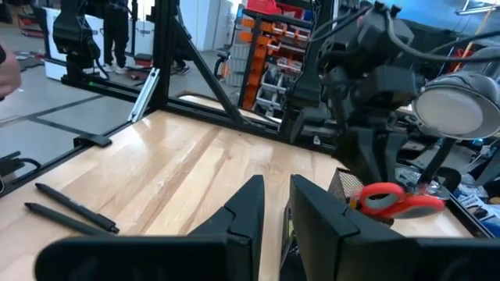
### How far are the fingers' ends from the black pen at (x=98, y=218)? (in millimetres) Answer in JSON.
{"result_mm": 287}

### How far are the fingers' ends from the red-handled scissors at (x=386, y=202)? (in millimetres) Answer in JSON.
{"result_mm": 184}

